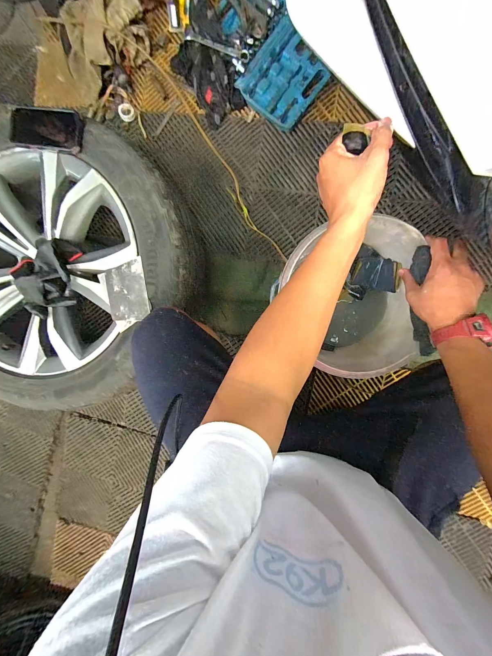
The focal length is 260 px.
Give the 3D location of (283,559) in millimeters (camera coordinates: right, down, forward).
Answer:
(32, 197, 215)

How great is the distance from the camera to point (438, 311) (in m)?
0.387

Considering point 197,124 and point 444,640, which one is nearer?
point 444,640

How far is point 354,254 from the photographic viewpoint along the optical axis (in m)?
0.318

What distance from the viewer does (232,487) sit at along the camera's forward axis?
0.200 metres

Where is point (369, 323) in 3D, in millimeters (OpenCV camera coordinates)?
(317, -12, 637)

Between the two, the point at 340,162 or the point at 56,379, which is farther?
the point at 56,379

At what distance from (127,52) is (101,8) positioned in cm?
9.9

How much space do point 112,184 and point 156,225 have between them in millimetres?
143

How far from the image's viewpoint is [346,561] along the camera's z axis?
20.5cm

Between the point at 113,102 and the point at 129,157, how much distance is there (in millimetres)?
433

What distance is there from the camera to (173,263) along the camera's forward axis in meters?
0.587

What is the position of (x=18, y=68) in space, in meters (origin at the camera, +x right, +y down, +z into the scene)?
(-0.746, -0.856, 0.890)

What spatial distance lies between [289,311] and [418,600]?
0.865 feet

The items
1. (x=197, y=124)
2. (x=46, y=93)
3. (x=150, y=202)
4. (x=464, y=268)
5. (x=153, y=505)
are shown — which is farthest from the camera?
(x=46, y=93)

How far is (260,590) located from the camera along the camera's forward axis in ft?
0.594

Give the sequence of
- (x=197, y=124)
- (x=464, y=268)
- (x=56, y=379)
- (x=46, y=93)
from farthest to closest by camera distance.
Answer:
(x=46, y=93) > (x=197, y=124) > (x=56, y=379) > (x=464, y=268)

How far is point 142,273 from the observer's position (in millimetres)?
593

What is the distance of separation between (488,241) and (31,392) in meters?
0.928

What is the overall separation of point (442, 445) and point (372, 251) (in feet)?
1.327

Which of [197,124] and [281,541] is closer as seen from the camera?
[281,541]

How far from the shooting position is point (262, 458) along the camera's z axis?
0.749ft

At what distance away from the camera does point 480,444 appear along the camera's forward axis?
0.919ft
